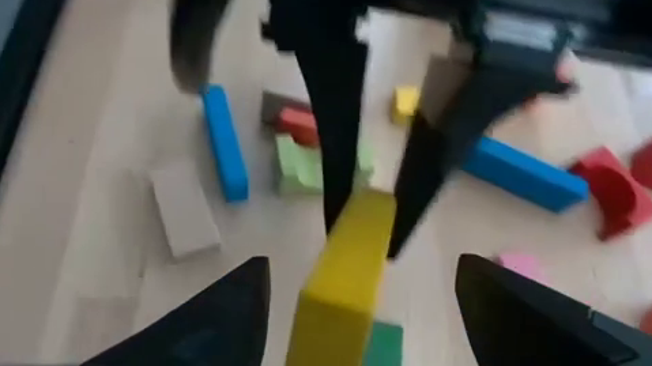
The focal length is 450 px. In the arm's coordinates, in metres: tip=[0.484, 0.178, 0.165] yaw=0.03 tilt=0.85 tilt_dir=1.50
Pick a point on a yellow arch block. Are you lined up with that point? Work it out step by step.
Yellow arch block: at (332, 328)
Spot straight below the gripper: (359, 282)
Error right in the picture ≈ -0.008 m
Error up in the picture ≈ -0.015 m
Picture right, in the arm's axes = (cos(yaw), sin(yaw)) = (cos(0.03), sin(0.03)) = (1.000, 0.030)
Picture up, in the arm's axes = (-sin(yaw), cos(yaw)) = (-0.030, 1.000)
Move = error right × picture right + error up × picture up = -0.008 × (1.000, 0.030) + (-0.015) × (-0.030, 1.000) = (-0.008, -0.015) m
Target = tip + move = (0.484, 0.178) + (-0.008, -0.015) = (0.476, 0.163) m
Distance to move = √((-0.008)² + (-0.015)²) = 0.017 m
Lined up (within 0.02 m)? 0.017 < 0.02, so yes
